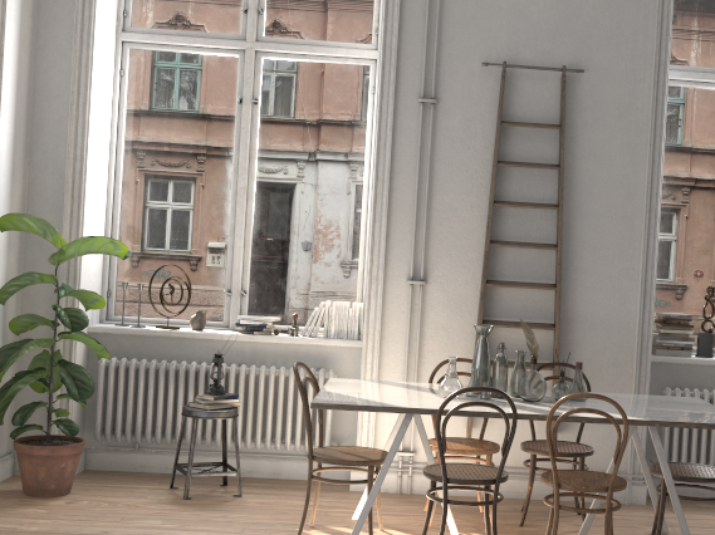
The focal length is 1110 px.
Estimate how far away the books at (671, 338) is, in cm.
759.6
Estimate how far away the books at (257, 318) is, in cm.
741.6
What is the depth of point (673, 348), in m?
7.569
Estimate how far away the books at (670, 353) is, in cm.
758.1
